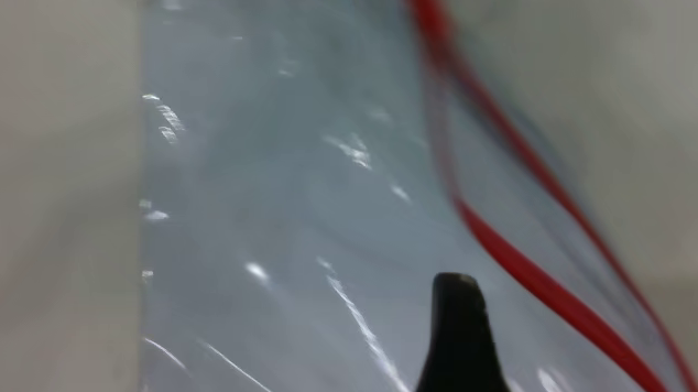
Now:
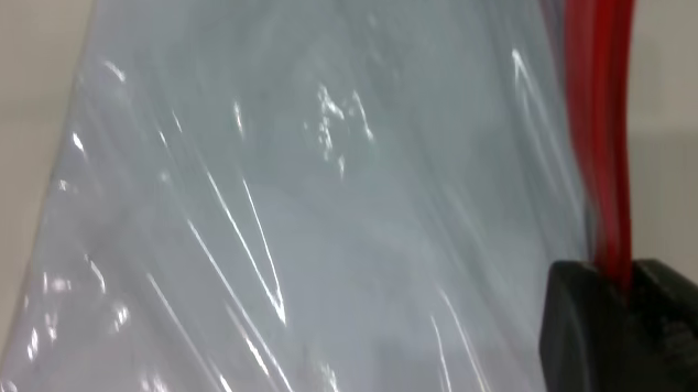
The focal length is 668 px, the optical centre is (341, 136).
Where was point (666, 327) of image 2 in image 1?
on the gripper
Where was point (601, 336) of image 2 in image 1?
on the gripper
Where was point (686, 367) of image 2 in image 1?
on the gripper
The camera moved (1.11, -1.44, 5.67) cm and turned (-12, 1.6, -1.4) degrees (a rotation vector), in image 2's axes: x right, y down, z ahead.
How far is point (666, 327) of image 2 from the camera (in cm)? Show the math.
Match in image 1: it moves with the camera, so can't triangulate
Depth ≈ 10.3 cm
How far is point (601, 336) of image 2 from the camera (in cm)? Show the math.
Match in image 1: it moves with the camera, so can't triangulate
Depth ≈ 10.2 cm
